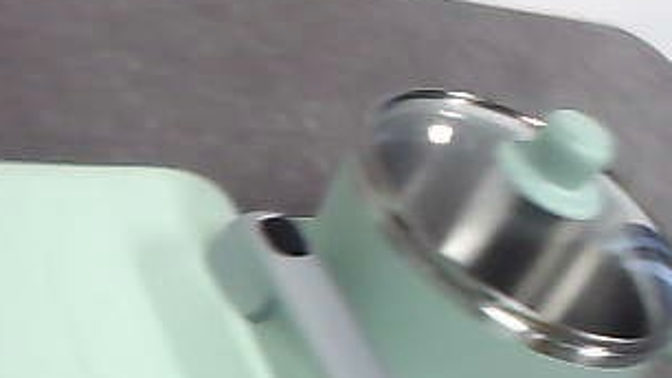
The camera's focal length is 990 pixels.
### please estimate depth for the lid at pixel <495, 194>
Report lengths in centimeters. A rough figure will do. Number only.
41

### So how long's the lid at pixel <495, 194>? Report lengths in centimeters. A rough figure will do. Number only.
15

